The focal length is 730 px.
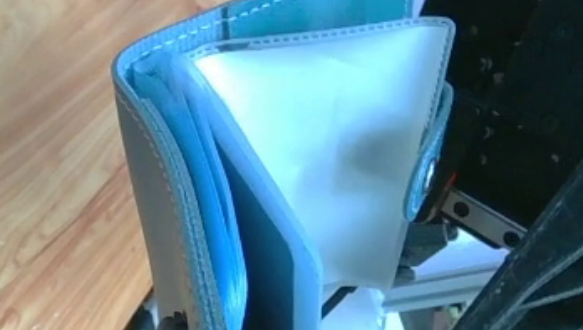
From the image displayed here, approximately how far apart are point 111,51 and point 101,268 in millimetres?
146

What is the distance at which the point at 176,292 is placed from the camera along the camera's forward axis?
119 millimetres

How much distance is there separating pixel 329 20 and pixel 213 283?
84 millimetres

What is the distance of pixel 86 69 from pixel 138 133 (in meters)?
0.32

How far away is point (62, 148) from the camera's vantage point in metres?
0.39

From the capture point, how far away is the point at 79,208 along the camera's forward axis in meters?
0.39

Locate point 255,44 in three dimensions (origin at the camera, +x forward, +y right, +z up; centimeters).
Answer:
(15.4, -0.8, 2.5)

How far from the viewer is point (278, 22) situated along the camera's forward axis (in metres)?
0.16

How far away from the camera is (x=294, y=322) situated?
113 millimetres

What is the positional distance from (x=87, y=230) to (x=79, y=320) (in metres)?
0.05

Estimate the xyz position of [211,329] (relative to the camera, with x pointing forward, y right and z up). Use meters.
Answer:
(0.103, -0.012, -0.024)

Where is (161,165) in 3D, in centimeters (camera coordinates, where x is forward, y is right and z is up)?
(11.8, -2.1, 0.0)

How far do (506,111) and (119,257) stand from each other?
0.818 ft

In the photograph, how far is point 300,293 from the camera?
11.2 centimetres

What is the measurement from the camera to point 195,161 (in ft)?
0.39

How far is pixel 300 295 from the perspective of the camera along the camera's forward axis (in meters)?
0.11

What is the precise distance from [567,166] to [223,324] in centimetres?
16.2

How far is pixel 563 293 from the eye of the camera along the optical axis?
0.21 m
